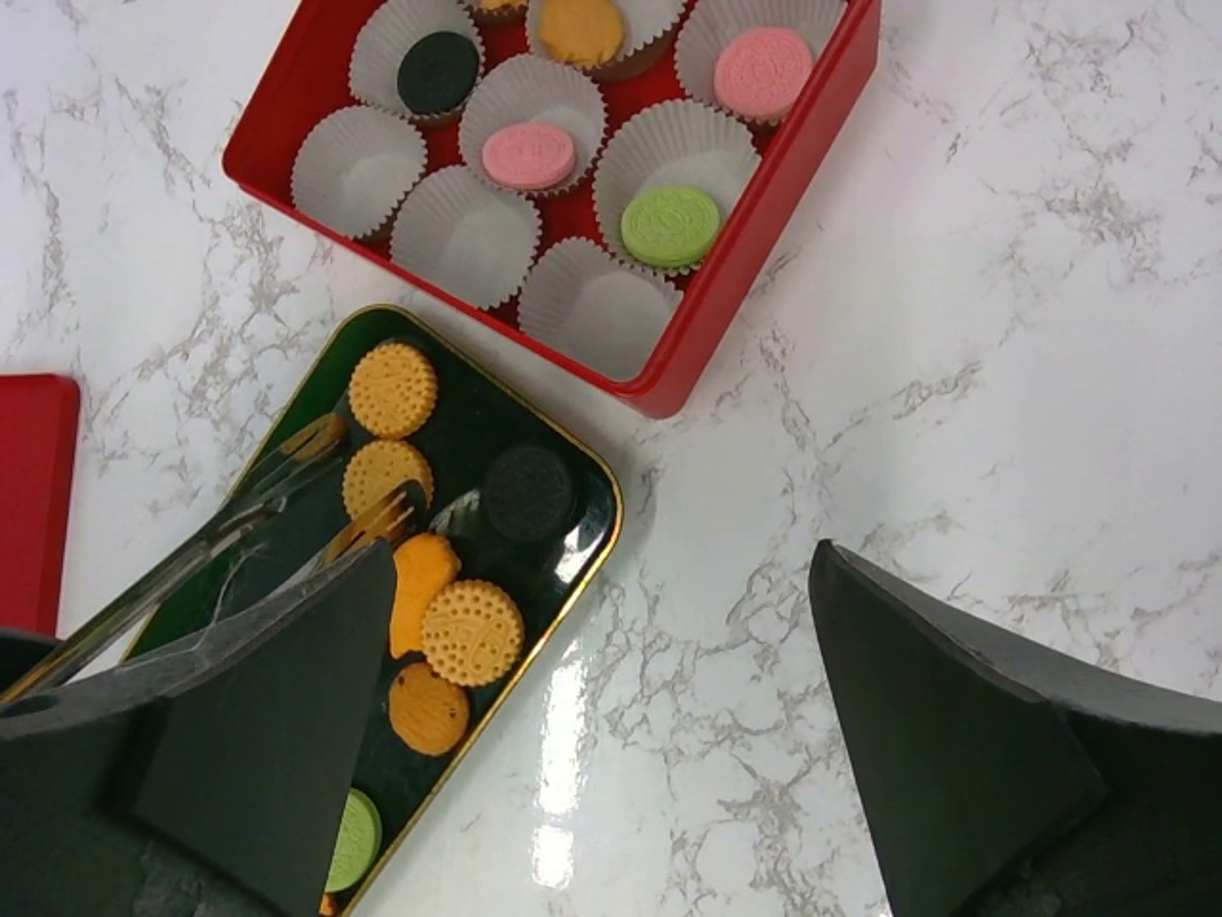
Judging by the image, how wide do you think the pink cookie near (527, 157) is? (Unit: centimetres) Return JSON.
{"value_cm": 4.6}
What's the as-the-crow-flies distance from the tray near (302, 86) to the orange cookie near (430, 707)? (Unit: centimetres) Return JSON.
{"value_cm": 31.3}
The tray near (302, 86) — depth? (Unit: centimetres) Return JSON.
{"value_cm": 37.3}
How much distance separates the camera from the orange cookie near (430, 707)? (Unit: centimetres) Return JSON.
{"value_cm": 34.9}
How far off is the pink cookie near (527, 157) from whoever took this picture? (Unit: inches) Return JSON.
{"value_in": 14.0}
